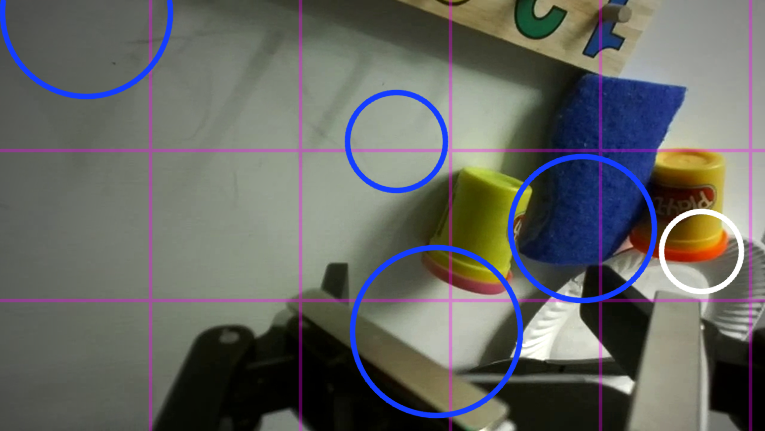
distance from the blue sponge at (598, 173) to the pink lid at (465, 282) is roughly 94 mm
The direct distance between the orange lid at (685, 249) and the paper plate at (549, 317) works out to 100 mm.
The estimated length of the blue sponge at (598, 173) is 112 mm.
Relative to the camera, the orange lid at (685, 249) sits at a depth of 249 mm.
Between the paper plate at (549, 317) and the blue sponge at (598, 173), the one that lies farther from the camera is the paper plate.
